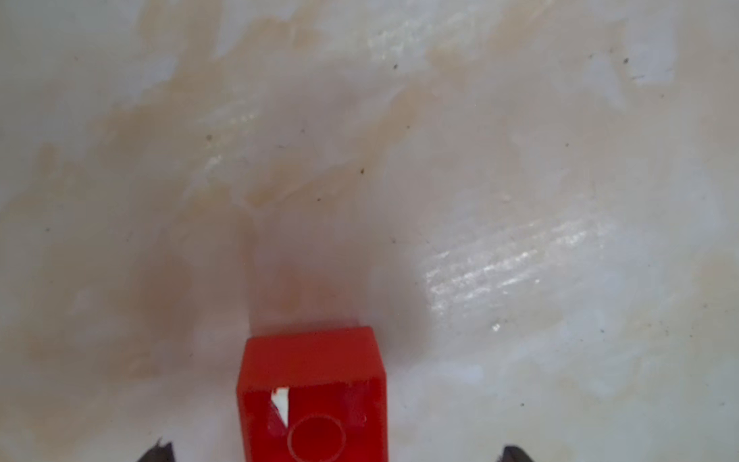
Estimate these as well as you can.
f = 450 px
**So how far away from us is point (95, 54) in this picture? (Unit: centimeters)**
9.2cm

**Along the viewing direction, how far away is point (547, 214)? (Unit: centimeters)**
12.0cm

**depth of point (109, 257)
(Unit: centimeters)**
10.5cm

